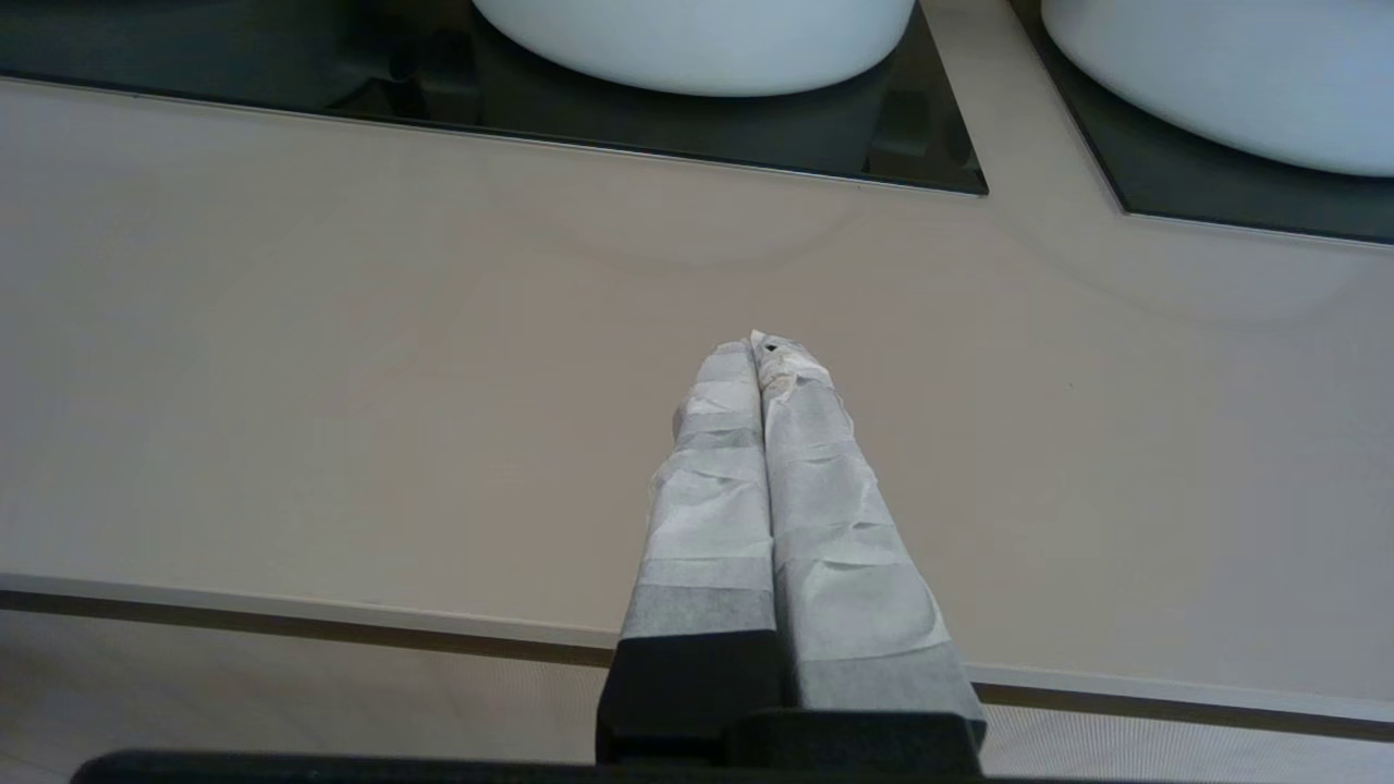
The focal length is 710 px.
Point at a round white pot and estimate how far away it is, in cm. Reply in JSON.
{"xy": [699, 47], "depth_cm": 41.6}
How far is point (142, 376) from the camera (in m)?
0.29
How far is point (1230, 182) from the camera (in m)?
0.44
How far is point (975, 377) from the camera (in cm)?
32.4
